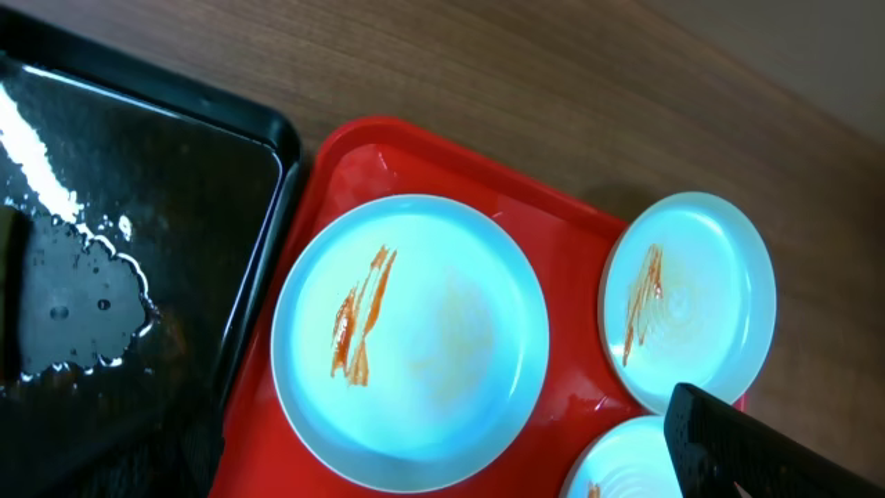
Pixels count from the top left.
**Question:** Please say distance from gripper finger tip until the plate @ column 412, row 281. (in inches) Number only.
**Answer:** 8.2

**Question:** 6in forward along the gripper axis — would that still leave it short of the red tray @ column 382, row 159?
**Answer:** Yes.

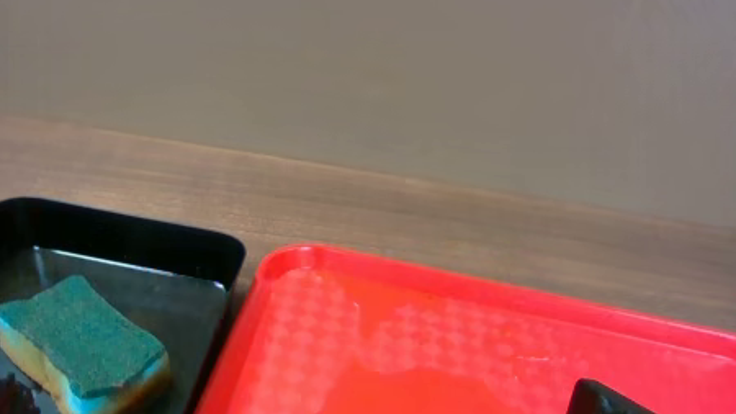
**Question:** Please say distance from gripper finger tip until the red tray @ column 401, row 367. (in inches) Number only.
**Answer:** 10.4

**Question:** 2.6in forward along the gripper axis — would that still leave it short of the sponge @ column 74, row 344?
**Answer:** Yes.

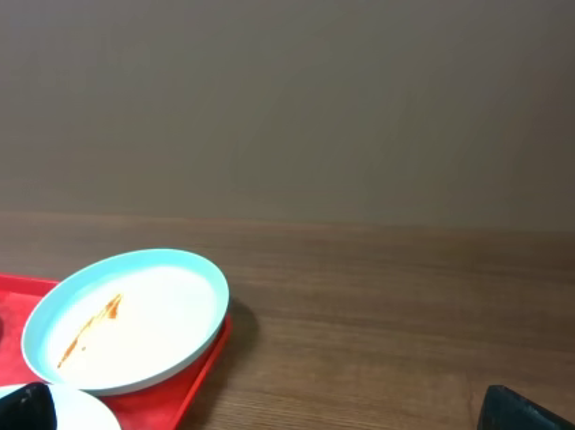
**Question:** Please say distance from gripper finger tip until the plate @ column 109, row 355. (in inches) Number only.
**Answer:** 12.5

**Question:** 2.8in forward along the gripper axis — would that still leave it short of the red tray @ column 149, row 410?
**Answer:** Yes.

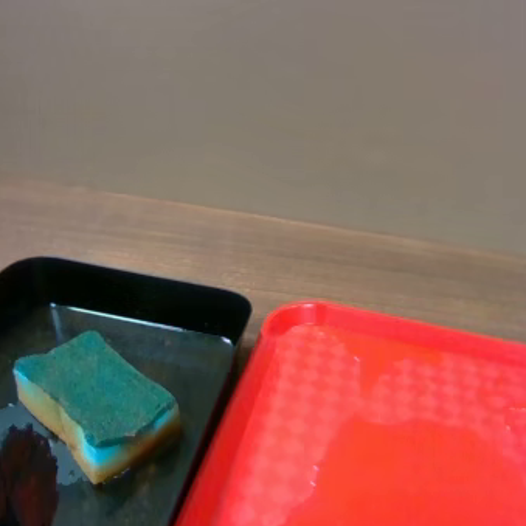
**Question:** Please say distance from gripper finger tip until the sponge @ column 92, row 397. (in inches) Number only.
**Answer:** 8.8

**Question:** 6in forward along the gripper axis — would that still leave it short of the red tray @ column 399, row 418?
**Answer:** Yes.

